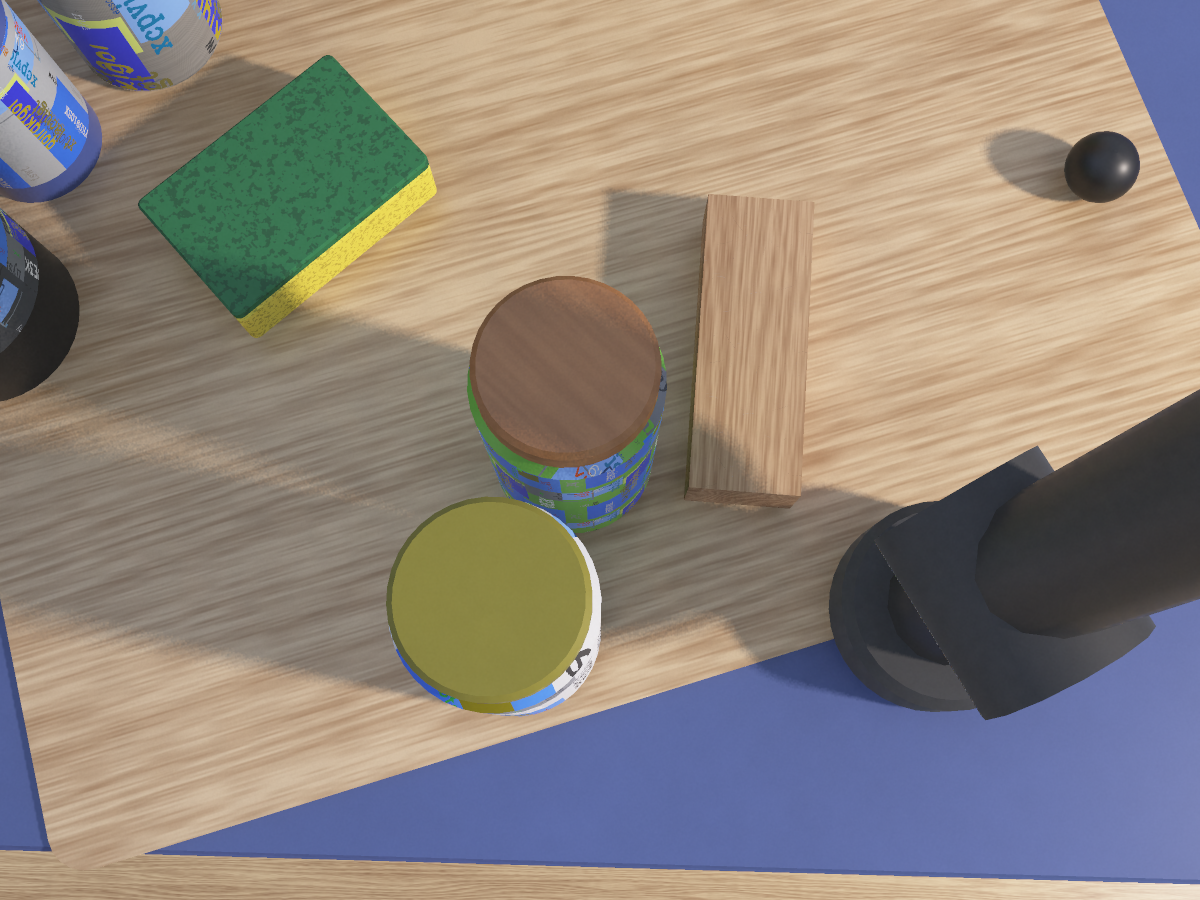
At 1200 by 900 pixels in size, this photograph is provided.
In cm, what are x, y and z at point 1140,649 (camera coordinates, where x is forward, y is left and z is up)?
(50.4, -22.1, -8.2)

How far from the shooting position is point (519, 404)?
1.253ft

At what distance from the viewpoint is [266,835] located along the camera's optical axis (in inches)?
19.22

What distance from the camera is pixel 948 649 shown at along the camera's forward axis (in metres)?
0.39

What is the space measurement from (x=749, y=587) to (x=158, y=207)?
0.949 feet

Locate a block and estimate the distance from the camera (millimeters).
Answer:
[750, 352], 499 millimeters

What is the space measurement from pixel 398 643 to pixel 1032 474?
0.20 metres

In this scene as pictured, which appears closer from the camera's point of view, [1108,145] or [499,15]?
[1108,145]

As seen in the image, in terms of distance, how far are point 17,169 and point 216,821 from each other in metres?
0.28

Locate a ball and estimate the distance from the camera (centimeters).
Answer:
(1102, 167), 51.8 centimeters

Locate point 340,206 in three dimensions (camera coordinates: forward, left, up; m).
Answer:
(0.509, 0.107, 0.100)

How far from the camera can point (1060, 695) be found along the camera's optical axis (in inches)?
19.70

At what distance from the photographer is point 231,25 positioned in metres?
0.56

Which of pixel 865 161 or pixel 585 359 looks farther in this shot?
pixel 865 161

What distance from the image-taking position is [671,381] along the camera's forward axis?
0.53 m

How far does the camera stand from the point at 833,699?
19.68 inches

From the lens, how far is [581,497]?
0.43 metres

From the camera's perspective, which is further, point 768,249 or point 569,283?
point 768,249

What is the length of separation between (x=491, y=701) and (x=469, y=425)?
7.15 inches
